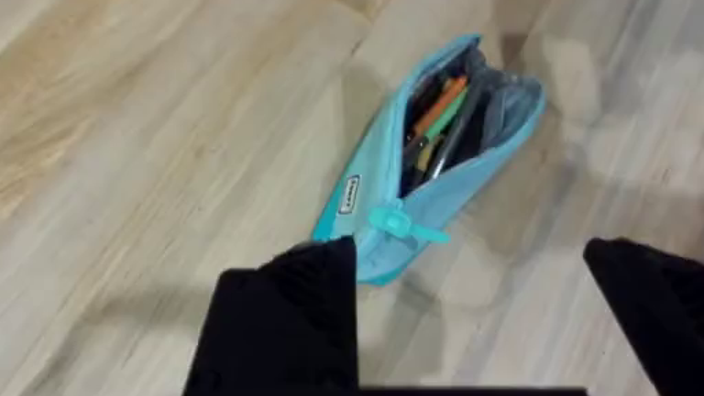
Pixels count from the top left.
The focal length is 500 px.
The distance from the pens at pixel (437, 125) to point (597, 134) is 19.8 centimeters.
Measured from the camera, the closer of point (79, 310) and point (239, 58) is point (79, 310).
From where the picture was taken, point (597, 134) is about 51.2 centimeters away.
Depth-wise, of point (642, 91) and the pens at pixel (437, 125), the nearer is the pens at pixel (437, 125).
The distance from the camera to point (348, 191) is 40.3 centimeters.
